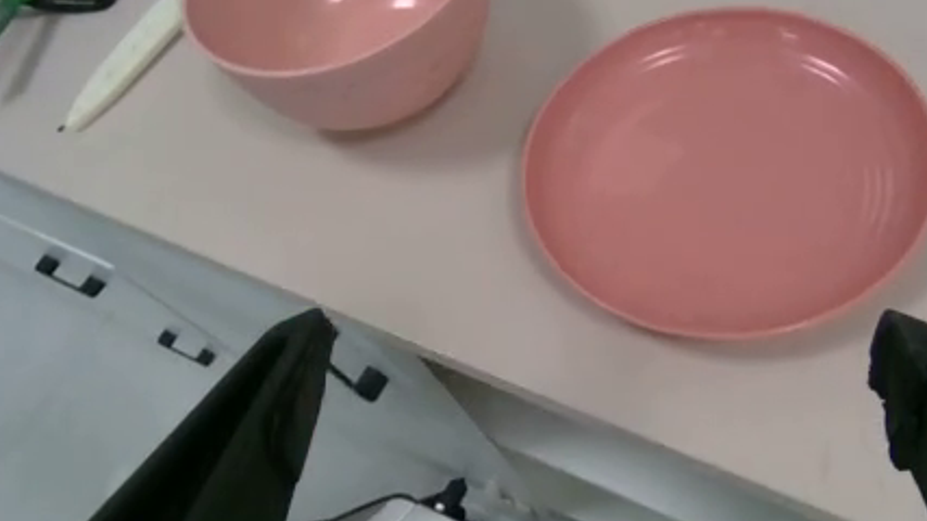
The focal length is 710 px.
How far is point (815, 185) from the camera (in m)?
0.310
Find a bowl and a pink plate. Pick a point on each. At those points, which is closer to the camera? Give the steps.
Bowl: pixel (346, 35), depth ≈ 39.4 cm
Pink plate: pixel (730, 168), depth ≈ 32.3 cm
Compare the depths: 32.3 < 39.4
Closer to the camera: pink plate
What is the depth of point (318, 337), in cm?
11.3
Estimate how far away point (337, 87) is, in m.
0.297
